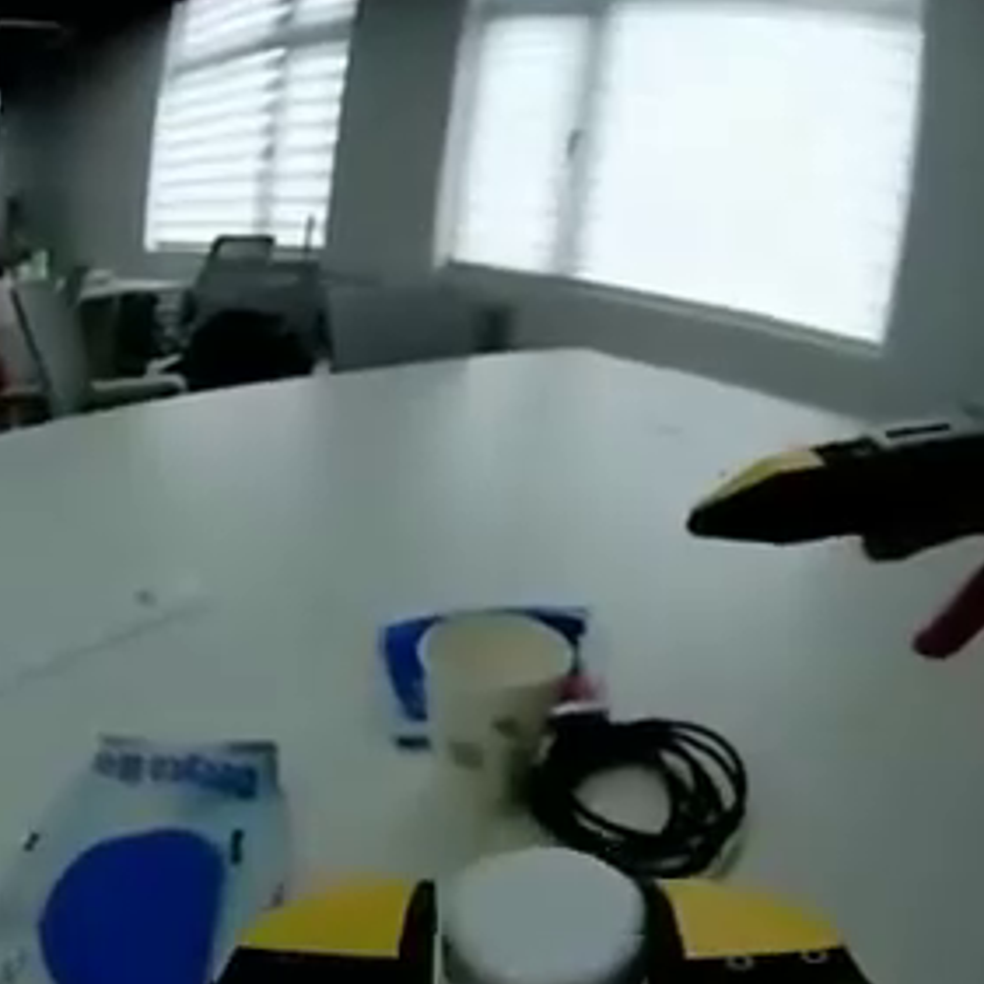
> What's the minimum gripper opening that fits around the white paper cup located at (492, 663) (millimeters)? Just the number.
62
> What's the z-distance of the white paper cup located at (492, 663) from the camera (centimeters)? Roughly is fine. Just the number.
36
